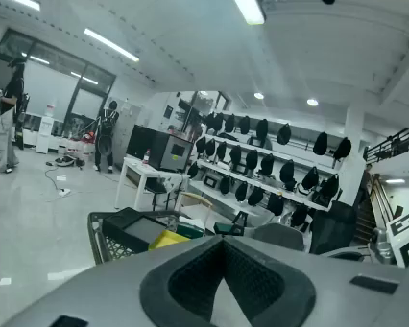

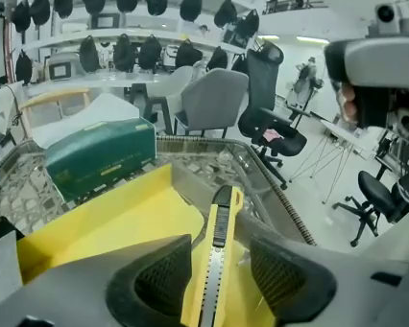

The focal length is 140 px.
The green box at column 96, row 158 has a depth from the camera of 0.6 feet.
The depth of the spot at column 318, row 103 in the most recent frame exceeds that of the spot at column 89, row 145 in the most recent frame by 10.0 feet.
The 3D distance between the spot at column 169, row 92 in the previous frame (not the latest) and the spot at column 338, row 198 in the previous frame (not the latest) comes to 18.5 feet.
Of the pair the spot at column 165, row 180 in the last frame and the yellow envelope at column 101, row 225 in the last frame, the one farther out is the spot at column 165, row 180 in the last frame.
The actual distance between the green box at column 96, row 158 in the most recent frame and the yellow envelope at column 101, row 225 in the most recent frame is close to 0.3 feet.
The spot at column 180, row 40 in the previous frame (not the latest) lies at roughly 6.9 feet from the camera.
